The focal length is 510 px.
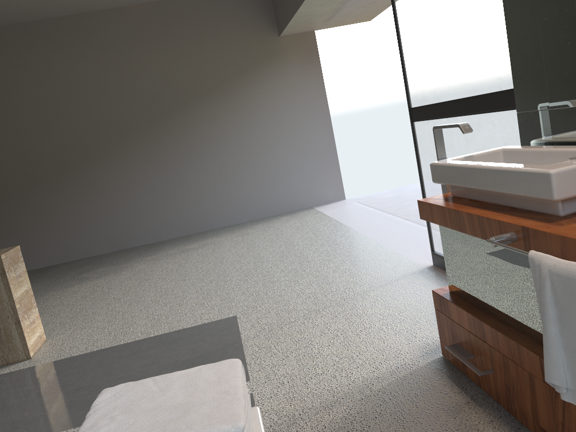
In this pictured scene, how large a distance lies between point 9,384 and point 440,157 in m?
2.66

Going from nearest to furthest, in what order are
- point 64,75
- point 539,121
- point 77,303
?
point 539,121
point 77,303
point 64,75

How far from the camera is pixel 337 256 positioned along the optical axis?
4.22 meters

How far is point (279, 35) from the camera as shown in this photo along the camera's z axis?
6639mm

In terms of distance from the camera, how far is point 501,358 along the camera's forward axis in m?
1.73

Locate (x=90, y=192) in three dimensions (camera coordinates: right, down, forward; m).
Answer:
(-2.54, -0.31, 6.54)

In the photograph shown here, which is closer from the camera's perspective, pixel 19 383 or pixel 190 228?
pixel 19 383

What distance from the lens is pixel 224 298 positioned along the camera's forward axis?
12.2 ft

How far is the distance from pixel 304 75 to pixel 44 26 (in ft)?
10.8

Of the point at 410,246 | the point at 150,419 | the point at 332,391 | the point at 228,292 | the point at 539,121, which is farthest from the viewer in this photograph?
the point at 410,246

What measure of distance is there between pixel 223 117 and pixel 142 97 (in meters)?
1.04

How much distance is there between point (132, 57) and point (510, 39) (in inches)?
213

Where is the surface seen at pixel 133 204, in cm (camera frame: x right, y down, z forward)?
(-203, -15, 665)

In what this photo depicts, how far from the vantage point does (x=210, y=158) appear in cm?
674

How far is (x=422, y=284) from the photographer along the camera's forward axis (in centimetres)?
318

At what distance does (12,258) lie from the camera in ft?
10.9

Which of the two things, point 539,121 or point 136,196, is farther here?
point 136,196

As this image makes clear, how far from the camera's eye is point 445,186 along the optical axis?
2.26m

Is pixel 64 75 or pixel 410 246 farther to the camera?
pixel 64 75

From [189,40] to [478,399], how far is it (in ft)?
19.1

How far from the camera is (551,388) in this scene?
1.48 m

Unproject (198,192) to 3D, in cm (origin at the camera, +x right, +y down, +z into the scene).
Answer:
(-119, -31, 678)

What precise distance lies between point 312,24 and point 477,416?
5491 mm
